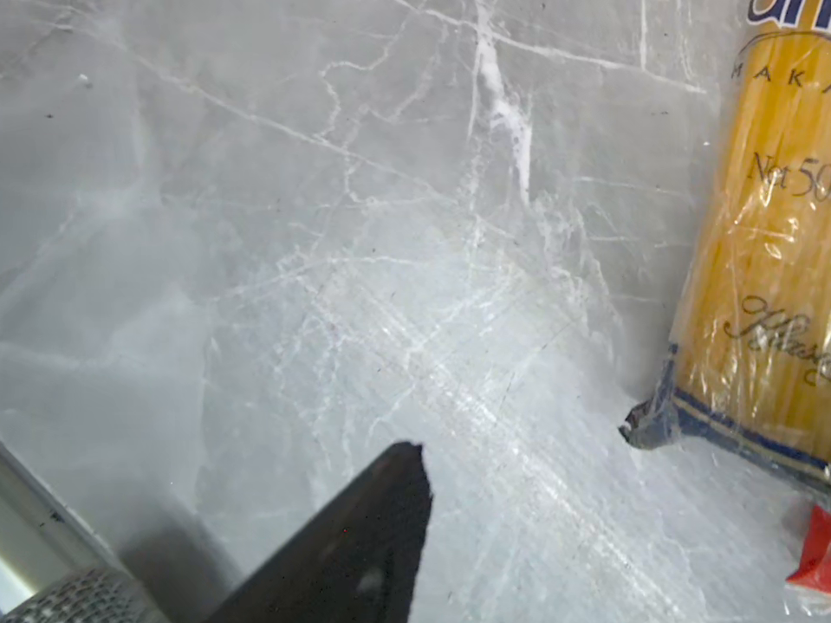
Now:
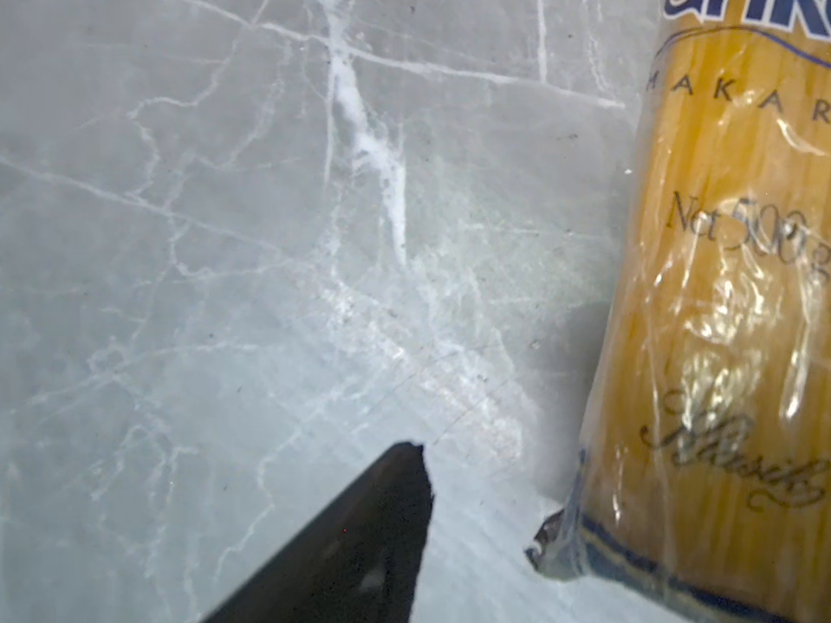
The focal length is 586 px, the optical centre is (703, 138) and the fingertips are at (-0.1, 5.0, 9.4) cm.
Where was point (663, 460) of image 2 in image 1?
[741, 346]
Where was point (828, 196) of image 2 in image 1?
out of view
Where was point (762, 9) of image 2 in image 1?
[827, 20]
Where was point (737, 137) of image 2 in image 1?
[805, 113]
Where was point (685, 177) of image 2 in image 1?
[762, 142]
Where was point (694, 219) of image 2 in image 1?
[770, 172]
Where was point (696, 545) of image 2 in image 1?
[764, 407]
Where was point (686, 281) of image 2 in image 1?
[762, 217]
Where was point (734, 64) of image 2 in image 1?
[804, 60]
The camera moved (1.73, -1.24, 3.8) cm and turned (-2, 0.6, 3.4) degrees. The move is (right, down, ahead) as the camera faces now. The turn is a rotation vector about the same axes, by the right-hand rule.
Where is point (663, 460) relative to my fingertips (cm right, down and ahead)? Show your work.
Match in image 1: (741, 346)
Lens distortion: small
Corrected for the turn = (741, 346) rotated by (2, -0.6, -3.4) degrees = (746, 321)
Disparity in y = 321 − 460 = -139 px
Pixels from centre = 321 − 138 = 183 px
Depth = (focal length × move down − pixels from centre × move ahead) / disparity = (586 × (-1.24) − 183 × 3.8) / (-139) = (-726.64 − 695.4) / (-139) = -1422.04 / (-139) = 10.2 cm
Right of the camera ≈ -0.7 cm
Down from the camera ≈ 5.3 cm
From the fingertips = (right, down, depth) − fingertips = (-0.7, 5.3, 10.2) − (-0.1, 5.0, 9.4) = (-0.6, 0.3, 0.8) cm
Between the fingers? maybe
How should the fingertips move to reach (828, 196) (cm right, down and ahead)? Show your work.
Match in image 1: out of view, so can't triangulate
Depth by eye ≈ 10.6 cm
Right of the camera = (x − centre x) × depth / focal length = (828 − 703) × 10.6 / 586 = 2.3 cm
Down from the camera = (y − centre y) × depth / focal length = (196 − 138) × 10.6 / 586 = 1.0 cm
From the fingertips = (right, down, depth) − fingertips = (2.3, 1.0, 10.6) − (-0.1, 5.0, 9.4) = (2.4, -4.0, 1.2) cm
Between the fingers? no
